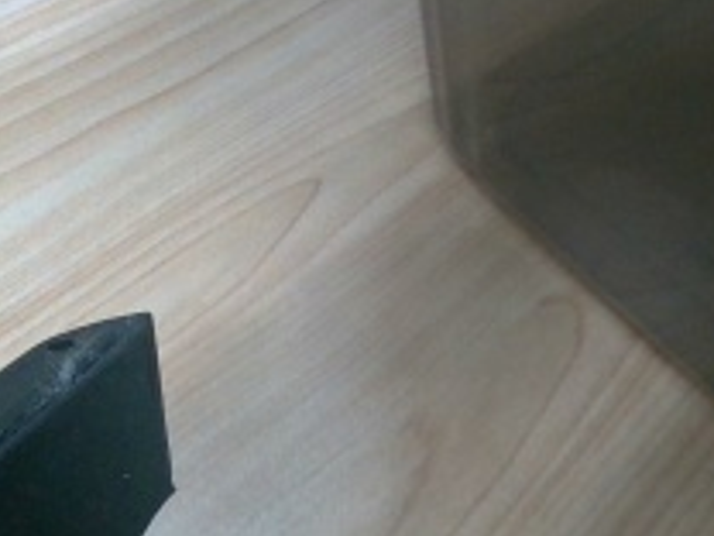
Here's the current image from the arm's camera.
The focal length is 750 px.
**Question:** Which is further off, point (588, 431) or point (382, 273)?
**Answer:** point (382, 273)

**Question:** Guess how far point (310, 530) is from the lens. A rough figure will do. Spell it out.
**Answer:** thirteen centimetres

**Question:** how far between point (310, 530) and point (334, 111)
A rough figure will do. Spell it out.
**Answer:** eleven centimetres

**Question:** Need depth of point (200, 414) from the camera. A rough figure will do. Spell it out.
**Answer:** fifteen centimetres

**Question:** Point (334, 111) or point (262, 317), farther from camera?
**Answer:** point (334, 111)

**Question:** Range to point (626, 269)? A rough figure will do. Spell it out.
**Answer:** fifteen centimetres

